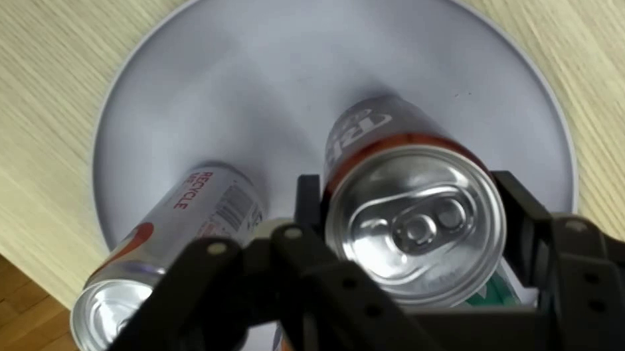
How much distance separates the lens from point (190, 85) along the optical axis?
256mm

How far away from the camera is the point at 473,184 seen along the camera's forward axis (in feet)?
0.481

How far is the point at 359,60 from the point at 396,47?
19 mm

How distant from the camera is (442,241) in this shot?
0.499 feet

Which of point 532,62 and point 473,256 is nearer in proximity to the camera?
point 473,256

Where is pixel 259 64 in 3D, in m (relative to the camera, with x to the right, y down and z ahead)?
(-0.027, -0.058, 0.248)

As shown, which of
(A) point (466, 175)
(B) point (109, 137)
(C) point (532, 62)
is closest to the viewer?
(A) point (466, 175)

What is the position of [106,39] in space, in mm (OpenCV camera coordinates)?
(-109, -72, 254)

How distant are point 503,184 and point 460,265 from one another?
29 millimetres

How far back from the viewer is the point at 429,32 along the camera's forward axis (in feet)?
0.751

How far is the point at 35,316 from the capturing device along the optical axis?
4.410ft

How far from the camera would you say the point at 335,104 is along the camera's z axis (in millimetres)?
254

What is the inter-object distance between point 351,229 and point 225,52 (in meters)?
0.135

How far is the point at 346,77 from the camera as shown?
0.247 meters

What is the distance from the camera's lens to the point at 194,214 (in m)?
0.225

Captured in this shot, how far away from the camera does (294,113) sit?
0.258 metres

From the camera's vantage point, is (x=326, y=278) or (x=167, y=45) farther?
(x=167, y=45)

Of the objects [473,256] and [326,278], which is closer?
[326,278]

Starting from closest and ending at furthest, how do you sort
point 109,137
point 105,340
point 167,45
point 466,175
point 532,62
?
point 466,175
point 105,340
point 532,62
point 167,45
point 109,137

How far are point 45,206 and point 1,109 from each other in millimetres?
63

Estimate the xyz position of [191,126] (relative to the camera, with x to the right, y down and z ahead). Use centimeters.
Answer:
(-6.7, -2.7, 26.7)

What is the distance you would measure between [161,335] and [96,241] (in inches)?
9.78

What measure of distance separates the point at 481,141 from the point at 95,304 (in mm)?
197
